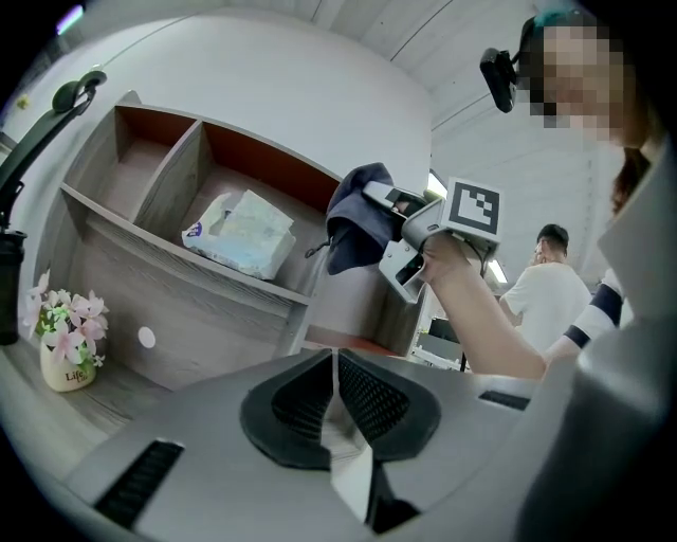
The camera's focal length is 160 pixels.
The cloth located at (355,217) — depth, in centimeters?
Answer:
Roughly 21.4 cm.
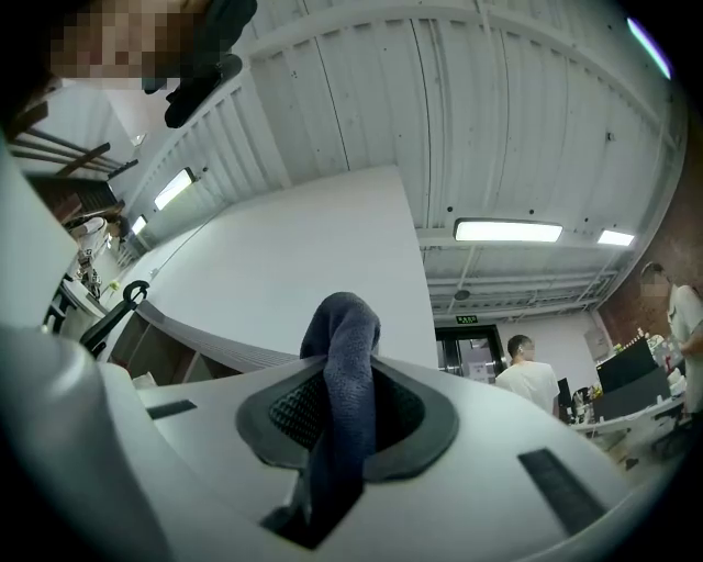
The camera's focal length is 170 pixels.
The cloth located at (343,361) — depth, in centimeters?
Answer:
Roughly 8.1 cm.
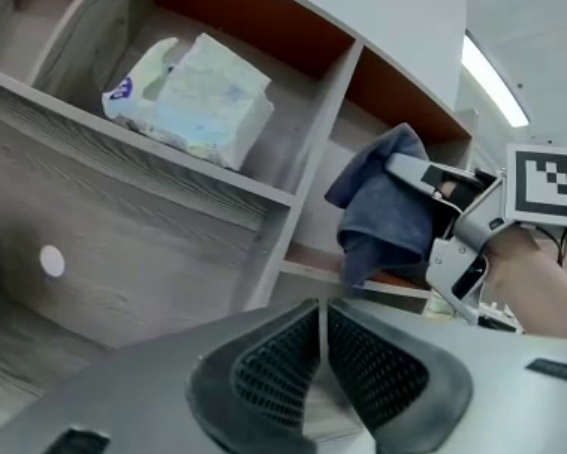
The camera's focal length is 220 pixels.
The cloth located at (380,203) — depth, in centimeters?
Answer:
Roughly 21.5 cm.
